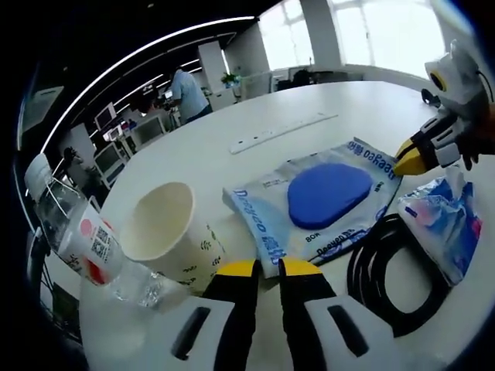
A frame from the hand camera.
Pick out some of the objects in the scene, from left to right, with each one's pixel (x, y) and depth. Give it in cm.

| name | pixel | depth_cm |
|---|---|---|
| computer monitor | [148, 131] | 169.8 |
| white paper cup | [164, 233] | 12.2 |
| green potted plant | [229, 79] | 275.1 |
| white power strip | [243, 144] | 33.0 |
| blue white plastic packet | [261, 202] | 17.1 |
| blue plastic lid | [321, 195] | 16.2 |
| black coiled cable | [368, 262] | 10.5 |

